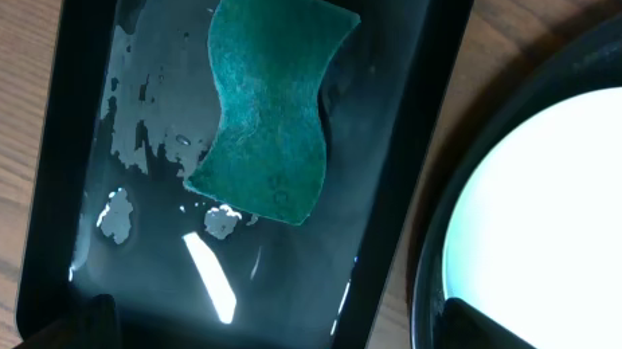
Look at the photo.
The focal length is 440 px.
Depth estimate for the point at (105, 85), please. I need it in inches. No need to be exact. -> 9 inches
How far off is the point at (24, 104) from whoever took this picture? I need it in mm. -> 242 millimetres
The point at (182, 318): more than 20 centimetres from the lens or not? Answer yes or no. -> yes
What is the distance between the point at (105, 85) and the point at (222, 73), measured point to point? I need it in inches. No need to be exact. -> 3 inches
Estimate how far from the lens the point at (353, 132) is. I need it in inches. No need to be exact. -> 10 inches
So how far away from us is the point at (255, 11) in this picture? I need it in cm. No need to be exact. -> 21 centimetres
